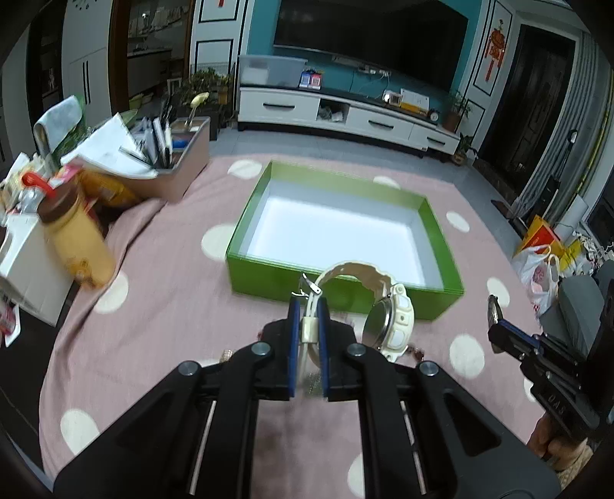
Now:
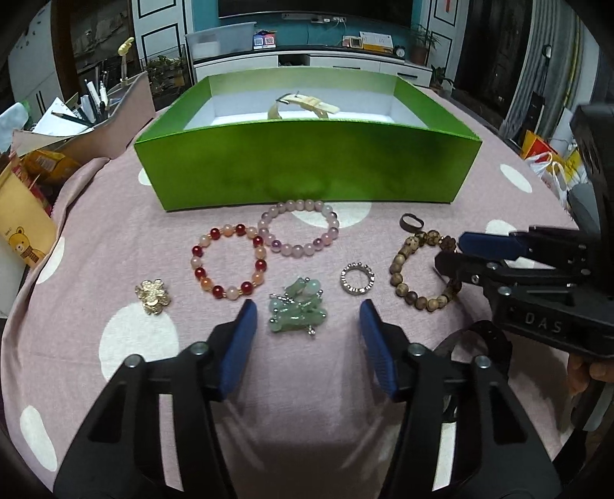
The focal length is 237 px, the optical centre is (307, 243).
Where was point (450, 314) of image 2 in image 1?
hidden
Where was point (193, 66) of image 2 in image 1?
[238, 89]
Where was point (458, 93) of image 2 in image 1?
[479, 163]
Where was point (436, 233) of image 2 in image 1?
[412, 346]
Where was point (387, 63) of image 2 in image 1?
[420, 127]
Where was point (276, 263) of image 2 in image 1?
hidden
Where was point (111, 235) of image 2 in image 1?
[181, 296]
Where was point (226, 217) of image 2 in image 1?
[280, 313]
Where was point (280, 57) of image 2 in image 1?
[322, 101]
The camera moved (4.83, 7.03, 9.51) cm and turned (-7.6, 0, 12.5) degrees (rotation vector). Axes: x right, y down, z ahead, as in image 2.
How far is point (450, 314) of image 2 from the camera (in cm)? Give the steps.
Same point in image 1: hidden, so can't triangulate
Depth ≈ 13.5 cm
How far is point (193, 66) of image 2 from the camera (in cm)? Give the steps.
Same point in image 1: (238, 89)
Lens distortion: too large to triangulate
Depth ≈ 116.3 cm
